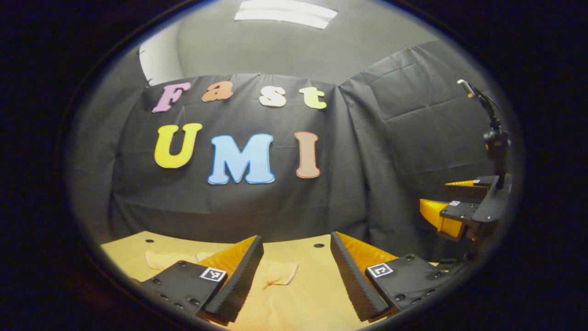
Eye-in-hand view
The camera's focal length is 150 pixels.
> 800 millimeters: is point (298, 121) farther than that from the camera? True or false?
true
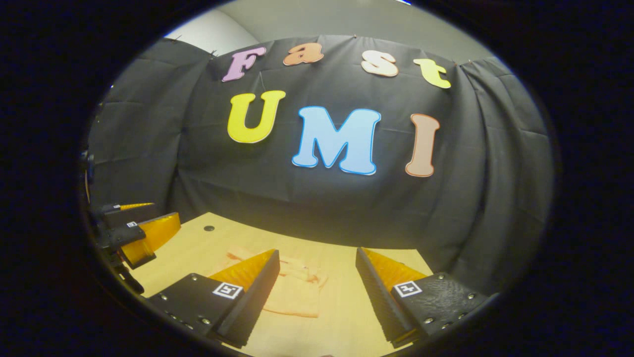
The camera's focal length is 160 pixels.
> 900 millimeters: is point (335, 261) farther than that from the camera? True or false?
false
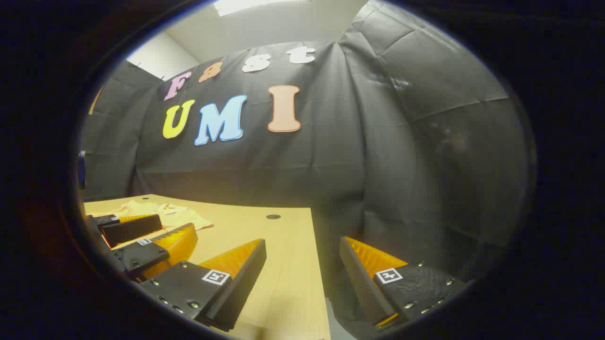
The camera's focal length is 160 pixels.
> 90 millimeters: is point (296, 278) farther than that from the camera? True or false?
true
